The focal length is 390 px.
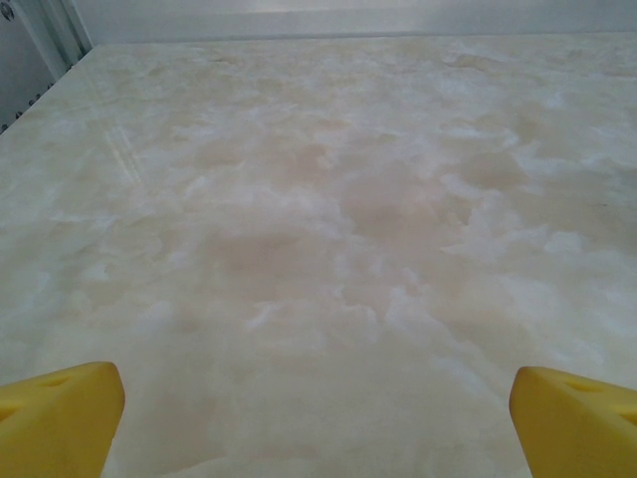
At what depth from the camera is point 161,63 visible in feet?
1.189

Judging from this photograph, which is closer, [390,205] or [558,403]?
[558,403]

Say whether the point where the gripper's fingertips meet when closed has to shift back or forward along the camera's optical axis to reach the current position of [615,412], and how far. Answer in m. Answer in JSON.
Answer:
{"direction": "back", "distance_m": 0.026}

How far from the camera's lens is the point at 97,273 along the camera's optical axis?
0.200 meters

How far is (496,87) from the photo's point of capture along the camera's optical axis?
0.976ft

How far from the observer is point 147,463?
0.457 feet

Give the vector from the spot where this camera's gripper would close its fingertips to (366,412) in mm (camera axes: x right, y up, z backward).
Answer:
(20, -30, -53)

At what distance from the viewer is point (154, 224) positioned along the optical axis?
0.221 m

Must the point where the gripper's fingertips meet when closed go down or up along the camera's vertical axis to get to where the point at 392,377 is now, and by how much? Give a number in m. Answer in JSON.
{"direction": "down", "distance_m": 0.020}

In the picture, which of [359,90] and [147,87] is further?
[147,87]

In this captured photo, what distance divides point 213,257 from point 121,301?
4.8 cm

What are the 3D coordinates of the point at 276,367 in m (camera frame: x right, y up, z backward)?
(-0.015, -0.051, -0.160)

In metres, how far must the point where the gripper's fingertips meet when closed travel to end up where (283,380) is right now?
0.068

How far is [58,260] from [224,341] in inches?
4.32

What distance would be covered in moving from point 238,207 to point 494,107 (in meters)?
0.197

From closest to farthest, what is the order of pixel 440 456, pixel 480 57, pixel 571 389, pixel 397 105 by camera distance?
pixel 571 389 < pixel 440 456 < pixel 397 105 < pixel 480 57

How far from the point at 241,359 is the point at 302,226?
0.260 feet

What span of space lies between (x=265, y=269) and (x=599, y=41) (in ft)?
1.192

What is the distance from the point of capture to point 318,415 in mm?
147

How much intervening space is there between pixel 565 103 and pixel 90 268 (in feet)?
1.074

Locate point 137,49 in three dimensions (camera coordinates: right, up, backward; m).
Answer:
(-0.175, 0.194, -0.389)

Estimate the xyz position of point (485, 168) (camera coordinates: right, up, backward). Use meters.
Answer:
(0.104, 0.044, -0.234)

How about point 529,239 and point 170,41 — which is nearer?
point 529,239

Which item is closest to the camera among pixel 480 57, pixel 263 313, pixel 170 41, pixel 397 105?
pixel 263 313

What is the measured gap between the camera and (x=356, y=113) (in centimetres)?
28.4

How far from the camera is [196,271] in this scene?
19.7 centimetres

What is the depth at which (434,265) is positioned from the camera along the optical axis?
0.623 ft
